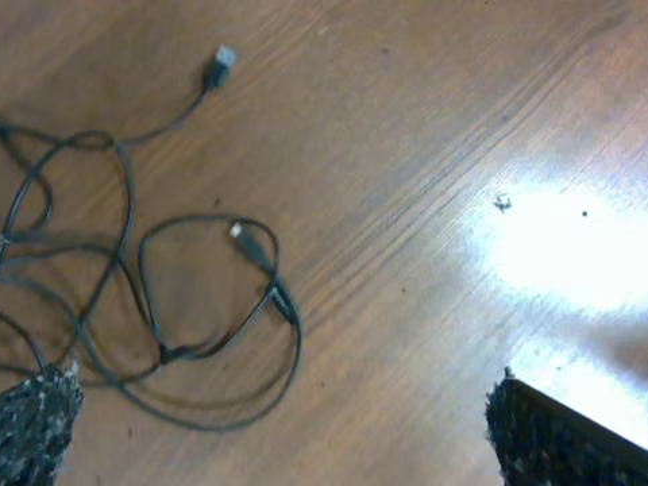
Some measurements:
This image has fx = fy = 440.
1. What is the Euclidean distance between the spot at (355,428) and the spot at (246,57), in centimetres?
~30 centimetres
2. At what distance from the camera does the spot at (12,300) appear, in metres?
~0.28 metres
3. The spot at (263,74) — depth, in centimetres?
~33 centimetres
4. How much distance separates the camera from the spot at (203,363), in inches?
~12 inches
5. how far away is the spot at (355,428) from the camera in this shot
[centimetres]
~34 centimetres
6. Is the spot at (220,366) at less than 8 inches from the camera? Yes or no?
no
